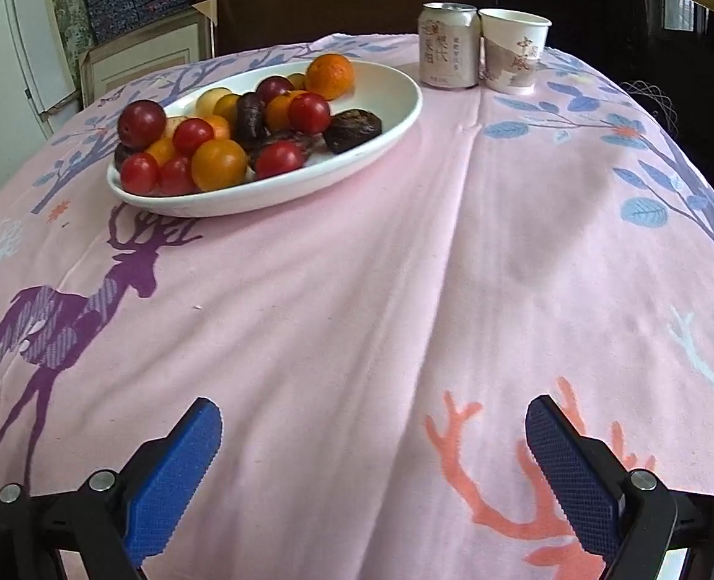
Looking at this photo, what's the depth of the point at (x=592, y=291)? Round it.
0.16 m
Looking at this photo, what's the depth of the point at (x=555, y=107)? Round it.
0.29 m
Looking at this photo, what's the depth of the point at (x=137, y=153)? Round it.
0.21 m
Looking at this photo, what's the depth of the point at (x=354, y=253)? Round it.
0.20 m
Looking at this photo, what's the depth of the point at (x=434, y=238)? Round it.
0.20 m
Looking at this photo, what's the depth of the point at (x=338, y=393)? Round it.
0.15 m
